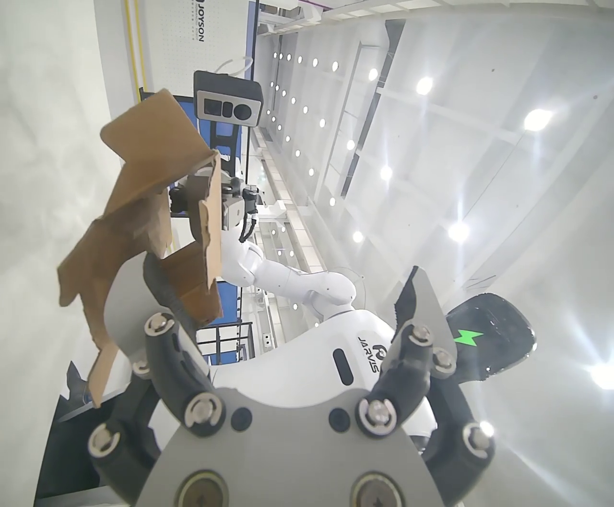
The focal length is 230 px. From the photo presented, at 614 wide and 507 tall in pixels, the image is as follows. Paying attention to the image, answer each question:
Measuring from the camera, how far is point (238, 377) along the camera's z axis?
1.534ft

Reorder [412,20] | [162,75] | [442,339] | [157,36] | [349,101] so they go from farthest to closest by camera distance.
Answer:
[349,101], [412,20], [162,75], [157,36], [442,339]

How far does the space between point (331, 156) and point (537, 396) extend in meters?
6.30

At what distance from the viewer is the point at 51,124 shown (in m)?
0.28

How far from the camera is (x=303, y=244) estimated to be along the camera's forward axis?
272.88 inches

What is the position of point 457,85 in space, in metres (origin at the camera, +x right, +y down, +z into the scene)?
(2.730, -2.860, 3.565)

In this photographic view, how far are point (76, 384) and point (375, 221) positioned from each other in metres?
5.46

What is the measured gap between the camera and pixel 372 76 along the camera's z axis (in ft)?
15.97

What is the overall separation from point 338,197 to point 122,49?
5247 mm

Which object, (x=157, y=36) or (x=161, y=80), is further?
(x=161, y=80)

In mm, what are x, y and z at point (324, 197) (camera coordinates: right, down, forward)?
(925, -1799, 6810)

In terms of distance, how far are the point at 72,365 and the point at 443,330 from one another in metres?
1.04

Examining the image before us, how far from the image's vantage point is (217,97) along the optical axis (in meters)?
0.21

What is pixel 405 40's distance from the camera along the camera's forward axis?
162.18 inches

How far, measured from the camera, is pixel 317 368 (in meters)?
0.45

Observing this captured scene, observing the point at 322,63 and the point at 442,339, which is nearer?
the point at 442,339

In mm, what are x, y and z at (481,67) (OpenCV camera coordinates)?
(2906, -2923, 3218)

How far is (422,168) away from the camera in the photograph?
430.9 cm

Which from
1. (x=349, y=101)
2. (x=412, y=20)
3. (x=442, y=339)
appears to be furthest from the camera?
(x=349, y=101)

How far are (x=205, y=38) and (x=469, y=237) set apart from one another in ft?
15.10

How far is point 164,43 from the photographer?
6.733 ft

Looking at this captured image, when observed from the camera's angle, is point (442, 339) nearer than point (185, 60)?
Yes

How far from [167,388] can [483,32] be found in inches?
214.69
